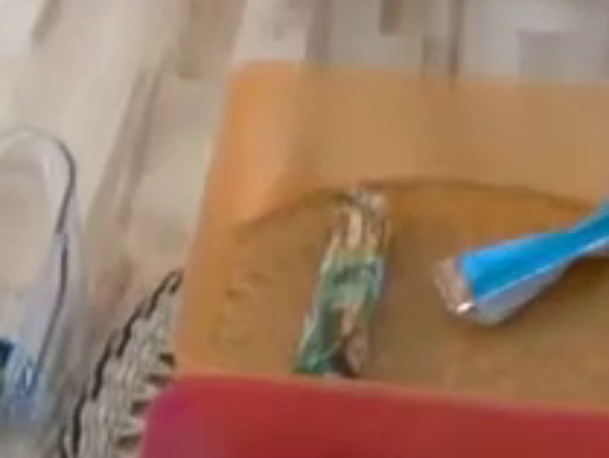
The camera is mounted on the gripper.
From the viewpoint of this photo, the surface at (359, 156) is 0.53 m away.
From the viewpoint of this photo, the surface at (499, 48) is 0.61 m away.
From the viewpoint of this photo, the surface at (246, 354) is 0.46 m away.
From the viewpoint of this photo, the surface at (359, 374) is 0.43 m away.
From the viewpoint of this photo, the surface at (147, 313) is 0.47 m away.
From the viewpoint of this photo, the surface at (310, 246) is 0.50 m away.
